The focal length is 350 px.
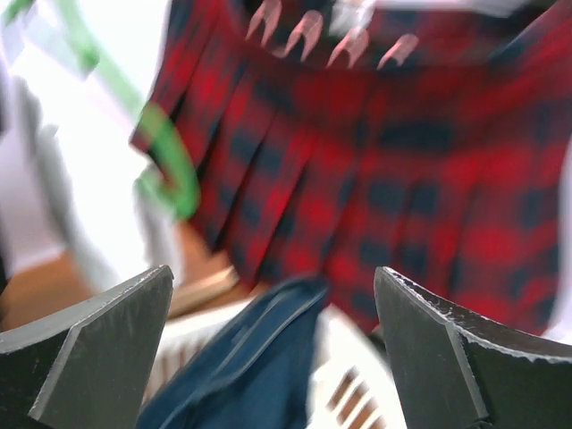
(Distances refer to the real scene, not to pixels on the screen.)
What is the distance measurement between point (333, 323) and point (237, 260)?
17.2 cm

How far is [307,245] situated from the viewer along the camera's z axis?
0.46m

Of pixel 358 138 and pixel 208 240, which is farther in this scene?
pixel 208 240

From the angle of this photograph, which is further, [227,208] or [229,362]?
[227,208]

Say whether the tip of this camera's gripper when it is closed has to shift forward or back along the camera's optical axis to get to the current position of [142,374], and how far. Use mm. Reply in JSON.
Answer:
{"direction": "back", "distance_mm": 31}

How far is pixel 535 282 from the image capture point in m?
0.34

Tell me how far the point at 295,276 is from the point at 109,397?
396mm

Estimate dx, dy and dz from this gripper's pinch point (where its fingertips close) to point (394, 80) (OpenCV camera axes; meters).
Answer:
(0.109, -0.158, 0.190)

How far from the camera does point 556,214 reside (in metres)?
0.32

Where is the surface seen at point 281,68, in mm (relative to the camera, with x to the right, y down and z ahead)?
(-12, -166, 386)

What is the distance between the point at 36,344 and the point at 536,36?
347 millimetres

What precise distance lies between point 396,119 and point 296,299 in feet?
0.77

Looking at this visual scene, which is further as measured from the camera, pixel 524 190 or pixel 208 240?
pixel 208 240

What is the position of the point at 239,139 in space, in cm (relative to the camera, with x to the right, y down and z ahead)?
(-6.6, -9.7, 43.8)

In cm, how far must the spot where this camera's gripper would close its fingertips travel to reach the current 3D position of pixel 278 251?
34.2

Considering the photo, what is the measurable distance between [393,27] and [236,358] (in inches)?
15.32

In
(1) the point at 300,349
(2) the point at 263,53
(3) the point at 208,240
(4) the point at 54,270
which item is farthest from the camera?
(4) the point at 54,270

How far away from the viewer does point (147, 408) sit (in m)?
0.42

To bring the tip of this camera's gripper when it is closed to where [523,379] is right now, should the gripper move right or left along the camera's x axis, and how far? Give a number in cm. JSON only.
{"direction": "right", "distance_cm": 4.6}

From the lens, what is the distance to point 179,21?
406 millimetres

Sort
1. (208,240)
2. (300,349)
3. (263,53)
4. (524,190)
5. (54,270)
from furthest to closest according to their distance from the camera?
(54,270) → (208,240) → (300,349) → (263,53) → (524,190)

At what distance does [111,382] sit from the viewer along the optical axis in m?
0.10

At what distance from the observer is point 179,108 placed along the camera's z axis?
17.68 inches

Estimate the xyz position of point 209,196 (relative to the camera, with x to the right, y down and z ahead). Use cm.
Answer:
(-11.8, -3.0, 49.8)

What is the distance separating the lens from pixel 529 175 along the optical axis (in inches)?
12.44

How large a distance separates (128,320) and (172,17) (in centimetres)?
41.3

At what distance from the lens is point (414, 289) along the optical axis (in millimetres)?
113
